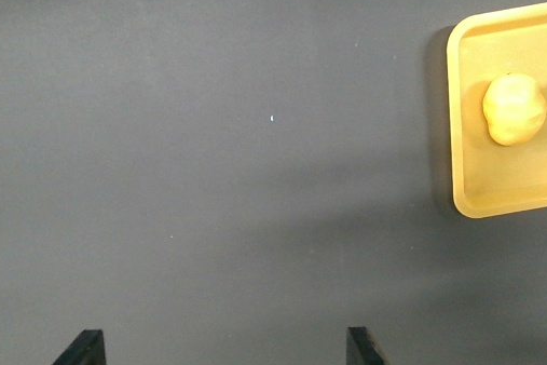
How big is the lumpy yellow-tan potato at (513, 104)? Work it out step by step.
True size ≈ 8.8 cm
Opposite edges: (505, 74), (524, 142)
Size in the image = √((524 − 505)² + (142 − 74)²) = 71 px
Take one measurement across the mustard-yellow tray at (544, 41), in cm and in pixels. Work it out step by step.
True size ≈ 26.0 cm
Opposite edges: (520, 7), (529, 208)
Size in the image = √((529 − 520)² + (208 − 7)²) = 201 px
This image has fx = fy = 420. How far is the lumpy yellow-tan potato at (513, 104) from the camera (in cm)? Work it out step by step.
Depth = focal length × true size / size in the image = 420 × 8.8 / 71 = 52.1 cm
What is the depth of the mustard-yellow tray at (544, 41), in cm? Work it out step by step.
Depth = focal length × true size / size in the image = 420 × 26.0 / 201 = 54.3 cm
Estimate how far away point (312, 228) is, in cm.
59.8
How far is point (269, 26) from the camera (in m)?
0.528
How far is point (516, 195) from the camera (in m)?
0.578
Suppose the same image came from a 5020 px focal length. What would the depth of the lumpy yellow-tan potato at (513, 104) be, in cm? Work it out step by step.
Depth = focal length × true size / size in the image = 5020 × 8.8 / 71 = 622.2 cm
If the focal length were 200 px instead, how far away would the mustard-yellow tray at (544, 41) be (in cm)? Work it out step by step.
Depth = focal length × true size / size in the image = 200 × 26.0 / 201 = 25.9 cm
